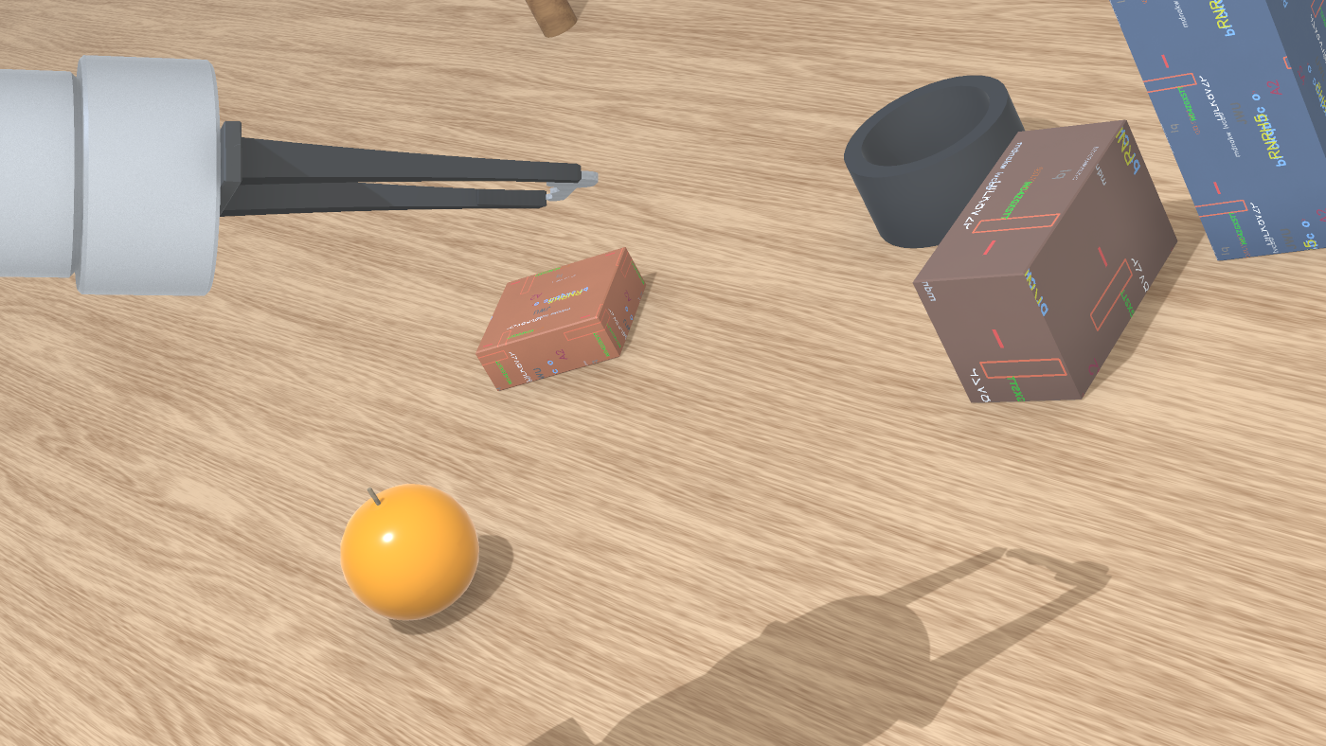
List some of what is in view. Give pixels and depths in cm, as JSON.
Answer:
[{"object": "box", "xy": [562, 319], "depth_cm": 144.3}]

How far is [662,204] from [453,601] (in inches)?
14.94

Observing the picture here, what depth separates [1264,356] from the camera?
1.158m

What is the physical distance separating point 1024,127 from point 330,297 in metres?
0.504

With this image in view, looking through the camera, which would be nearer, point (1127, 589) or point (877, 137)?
point (1127, 589)

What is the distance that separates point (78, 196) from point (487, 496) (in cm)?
53.7

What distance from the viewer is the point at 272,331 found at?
1.691 meters

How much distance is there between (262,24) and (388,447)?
0.873 metres

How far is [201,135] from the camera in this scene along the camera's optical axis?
87.2cm

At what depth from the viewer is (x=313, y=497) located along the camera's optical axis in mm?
1470

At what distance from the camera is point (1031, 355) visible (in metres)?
1.193

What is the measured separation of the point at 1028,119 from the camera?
1.450 meters

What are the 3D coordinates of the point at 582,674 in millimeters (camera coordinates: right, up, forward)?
(-38, -143, 1199)

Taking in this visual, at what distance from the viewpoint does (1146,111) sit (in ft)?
4.577

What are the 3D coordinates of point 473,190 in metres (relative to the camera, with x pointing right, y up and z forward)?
(-0.072, 0.070, 0.967)

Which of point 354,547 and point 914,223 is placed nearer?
point 354,547

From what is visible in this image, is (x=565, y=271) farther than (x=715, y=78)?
No

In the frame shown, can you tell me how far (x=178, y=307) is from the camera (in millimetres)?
1801
